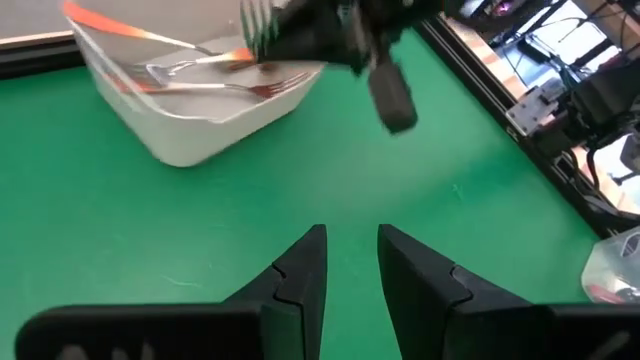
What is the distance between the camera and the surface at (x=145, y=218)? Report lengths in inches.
Depth: 10.4 inches.
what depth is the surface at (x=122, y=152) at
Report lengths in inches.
Roughly 11.0 inches.
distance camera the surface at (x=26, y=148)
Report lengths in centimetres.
Around 25.3 centimetres.
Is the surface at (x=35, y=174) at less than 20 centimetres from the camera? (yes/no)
no
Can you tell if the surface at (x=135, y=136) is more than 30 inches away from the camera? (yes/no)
no
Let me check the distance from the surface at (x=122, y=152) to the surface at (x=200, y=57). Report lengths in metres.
roughly 0.139 metres
